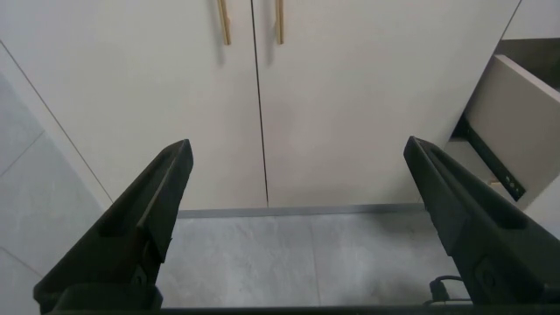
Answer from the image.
Of the cupboard doors at (x=350, y=96) and the grey tiled floor at (x=290, y=254), the lower depth value goes to the cupboard doors.
Measured from the camera, pixel (x=546, y=124) is 39.1 centimetres away.
Pixel (x=46, y=71) sits 48.3 centimetres from the camera.
From where the picture was taken, pixel (x=328, y=199) is about 74.6 centimetres away.
